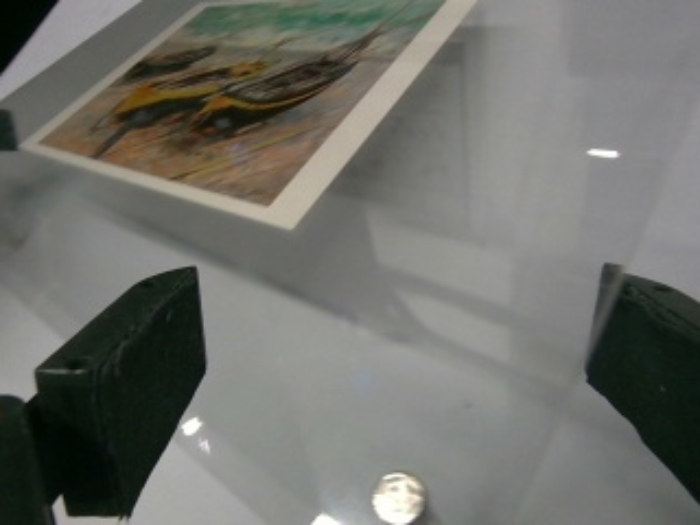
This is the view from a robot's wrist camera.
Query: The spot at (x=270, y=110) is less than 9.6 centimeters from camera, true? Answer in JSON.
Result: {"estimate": false}
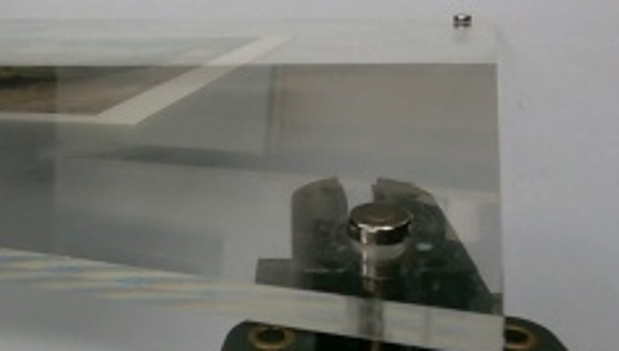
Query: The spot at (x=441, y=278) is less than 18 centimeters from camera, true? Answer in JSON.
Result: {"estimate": true}
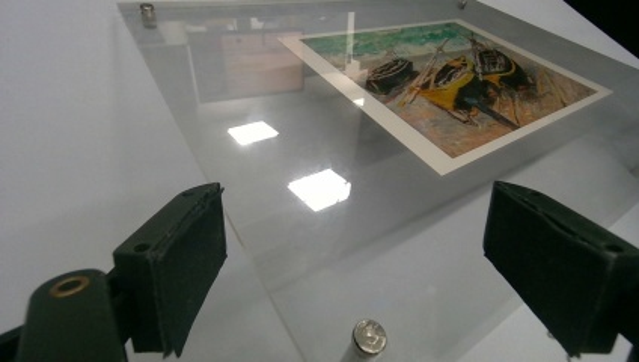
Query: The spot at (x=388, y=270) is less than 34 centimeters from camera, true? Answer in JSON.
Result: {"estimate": true}
